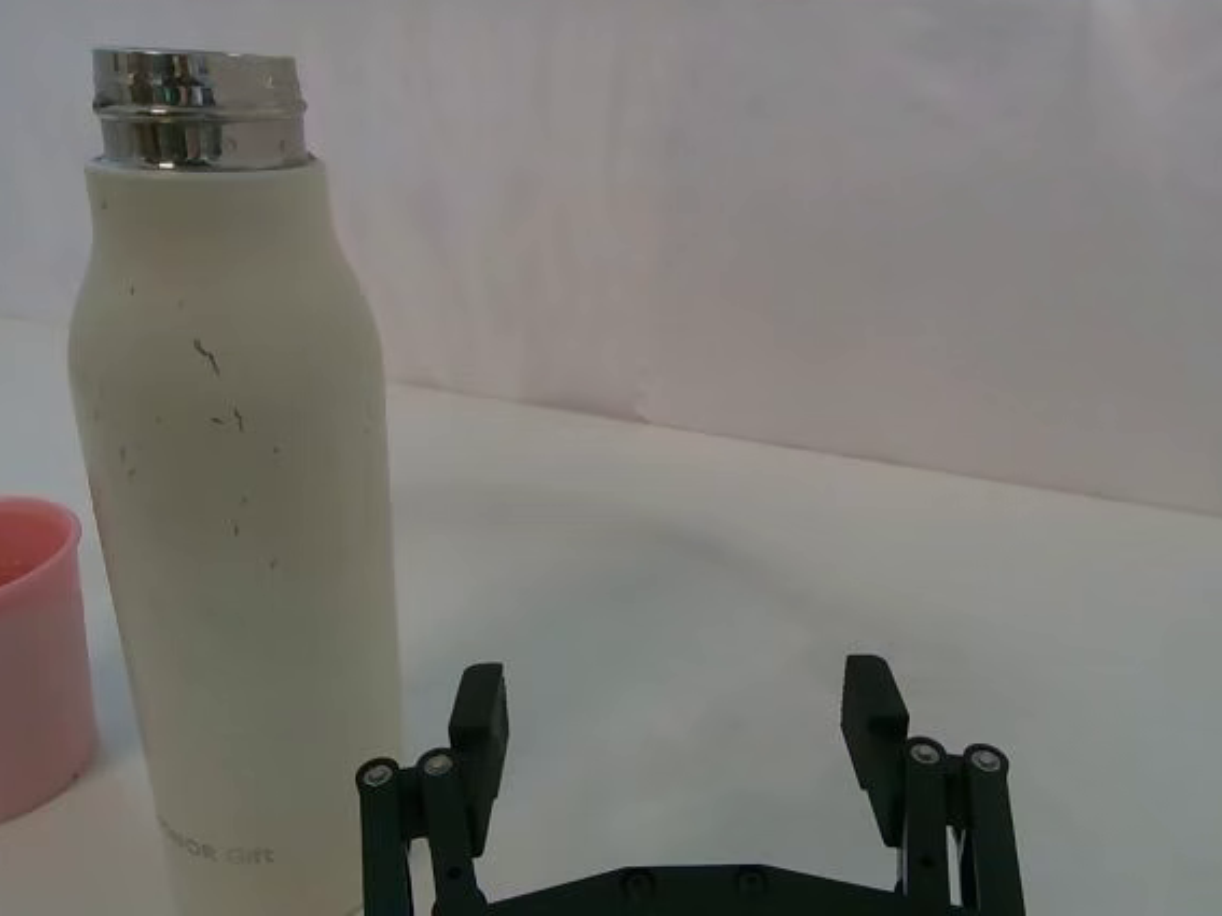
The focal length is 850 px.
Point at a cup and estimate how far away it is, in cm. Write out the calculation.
Position in the image: (20, 701)
Opposite edges: (21, 498), (21, 813)
Size in the image = 813 - 498 = 315 px
Actual size ≈ 9.8 cm
Distance from the camera = focal length · actual size / size in the image = 850 · 9.8 / 315 = 26.4 cm
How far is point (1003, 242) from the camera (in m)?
0.468
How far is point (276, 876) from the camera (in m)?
0.219
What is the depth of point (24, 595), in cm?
24.0
